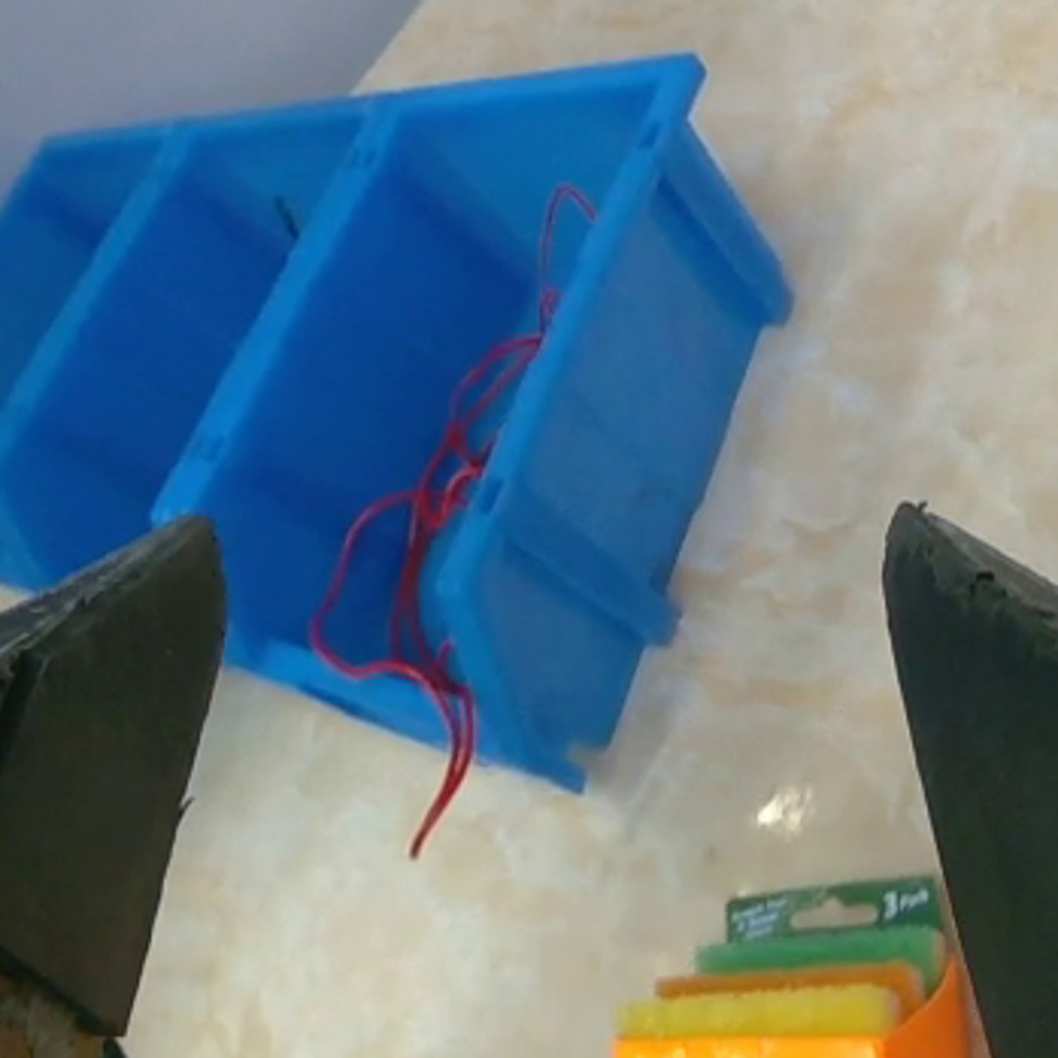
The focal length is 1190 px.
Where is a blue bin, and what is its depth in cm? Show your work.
Location: (410, 277)
Edges: (279, 281), (710, 467)
Size in the image = √((710 - 279)² + (467 - 281)²) = 469 px
Physical size ≈ 18.3 cm
Distance from the camera = focal length × physical size / size in the image = 1190 × 18.3 / 469 = 46.4 cm
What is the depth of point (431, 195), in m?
0.506
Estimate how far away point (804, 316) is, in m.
0.471
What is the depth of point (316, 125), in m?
0.530
